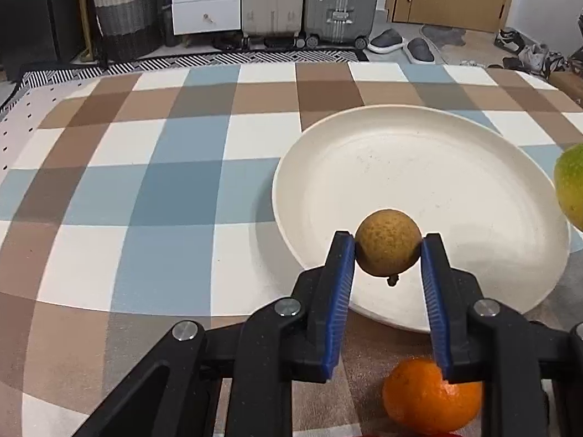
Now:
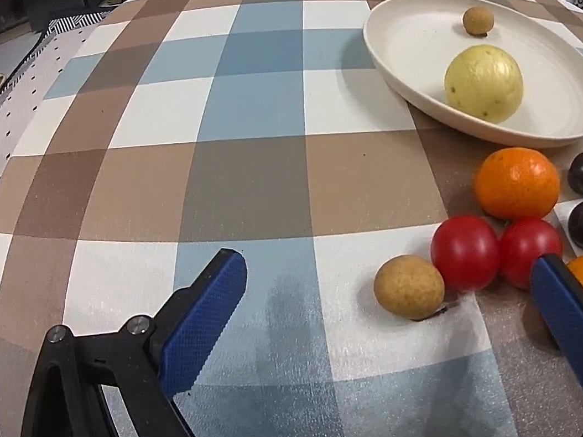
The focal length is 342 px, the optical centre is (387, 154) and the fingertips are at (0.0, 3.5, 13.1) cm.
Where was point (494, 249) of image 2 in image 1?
out of view
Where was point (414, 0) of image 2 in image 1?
[342, 121]
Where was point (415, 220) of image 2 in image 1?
[318, 423]
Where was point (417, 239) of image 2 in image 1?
out of view
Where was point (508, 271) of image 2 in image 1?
out of view
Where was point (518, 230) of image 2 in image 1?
out of view
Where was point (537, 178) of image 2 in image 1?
[447, 400]
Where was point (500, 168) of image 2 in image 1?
[406, 389]
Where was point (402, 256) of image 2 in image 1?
out of view
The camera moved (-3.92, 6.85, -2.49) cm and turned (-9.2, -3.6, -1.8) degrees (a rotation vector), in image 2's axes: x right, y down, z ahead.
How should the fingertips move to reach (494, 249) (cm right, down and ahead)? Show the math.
Match in image 1: out of view, so can't triangulate
Depth ≈ 12.8 cm
Right of the camera ≈ 4.3 cm
Down from the camera ≈ 3.8 cm
Offset = (right, down, depth) - fingertips = (4.3, 3.8, 12.8) - (0.0, 3.5, 13.1) = (4.3, 0.3, -0.3) cm
Would the fingertips close on that exact spot? maybe
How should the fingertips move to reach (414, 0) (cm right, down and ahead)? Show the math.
Match in image 1: (342, 121)
Lens distortion: too large to triangulate
Depth ≈ 28.7 cm
Right of the camera ≈ 2.4 cm
Down from the camera ≈ -13.9 cm
Offset = (right, down, depth) - fingertips = (2.4, -13.9, 28.7) - (0.0, 3.5, 13.1) = (2.4, -17.4, 15.6) cm
Would the fingertips close on that exact spot? no
